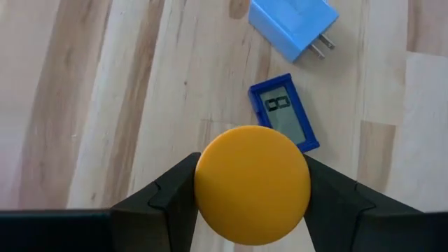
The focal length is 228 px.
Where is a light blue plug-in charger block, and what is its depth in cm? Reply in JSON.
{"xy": [294, 25], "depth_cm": 17.2}
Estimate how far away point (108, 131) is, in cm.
18.2
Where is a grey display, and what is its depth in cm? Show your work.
Pixel: (284, 111)
Edges: (271, 122), (294, 112)
Apparent span = √((294 − 271)² + (122 − 112)²) = 25 px
Physical span ≈ 2.0 cm
Depth = focal length × physical span ÷ apparent span = 228 × 2.0 ÷ 25 = 18.2 cm
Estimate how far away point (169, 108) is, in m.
0.186
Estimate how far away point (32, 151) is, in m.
0.177
